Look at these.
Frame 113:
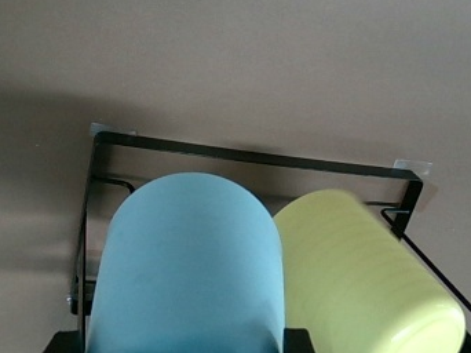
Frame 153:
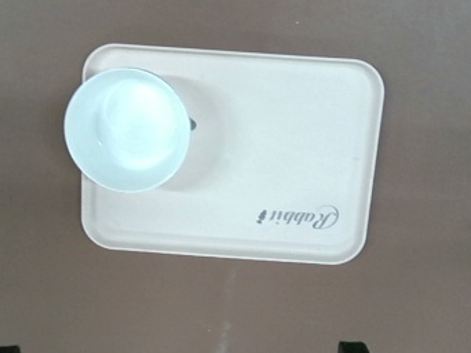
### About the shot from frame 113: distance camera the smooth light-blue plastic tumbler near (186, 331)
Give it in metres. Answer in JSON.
{"result_m": 0.136}

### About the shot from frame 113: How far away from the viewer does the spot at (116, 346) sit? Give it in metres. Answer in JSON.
{"result_m": 0.138}

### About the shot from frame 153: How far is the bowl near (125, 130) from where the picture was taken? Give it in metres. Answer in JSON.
{"result_m": 0.543}

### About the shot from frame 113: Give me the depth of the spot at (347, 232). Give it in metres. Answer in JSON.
{"result_m": 0.258}

